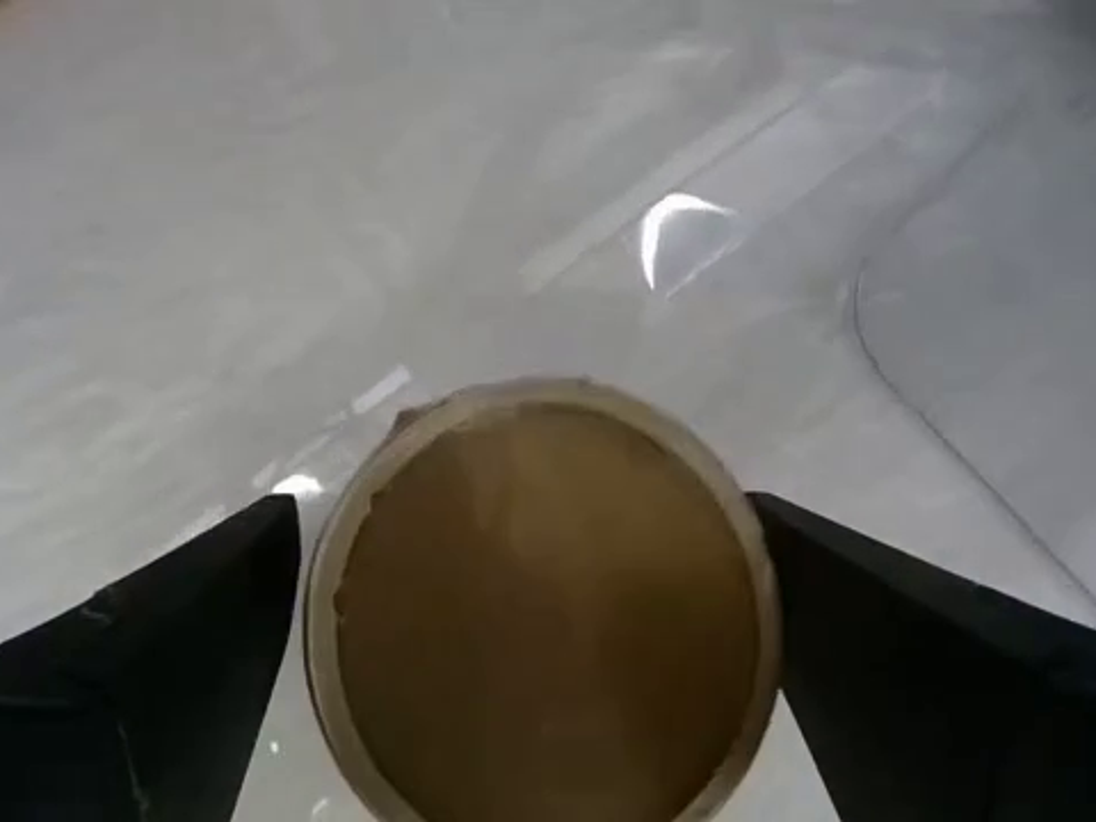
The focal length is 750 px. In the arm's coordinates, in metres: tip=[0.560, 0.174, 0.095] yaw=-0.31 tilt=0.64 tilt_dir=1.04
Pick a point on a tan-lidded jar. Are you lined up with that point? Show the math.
Tan-lidded jar: pixel (535, 599)
Where the gripper would land, going straight down: (539, 535)
Gap right in the image ≈ -0.005 m
Gap up in the image ≈ -0.009 m
Image right, in the arm's axes = (cos(yaw), sin(yaw)) = (cos(-0.31), sin(-0.31)) = (0.952, -0.305)
Image up, in the arm's axes = (-sin(yaw), cos(yaw)) = (0.305, 0.952)
Move = gap right · image right + gap up · image up = -0.005 · (0.952, -0.305) + (-0.009) · (0.305, 0.952) = (-0.008, -0.007) m
New position = tip + move = (0.560, 0.174) + (-0.008, -0.007) = (0.552, 0.167) m
Distance to move = √((-0.008)² + (-0.007)²) = 0.011 m
Lined up (within 0.02 m)? 0.011 < 0.02, so yes
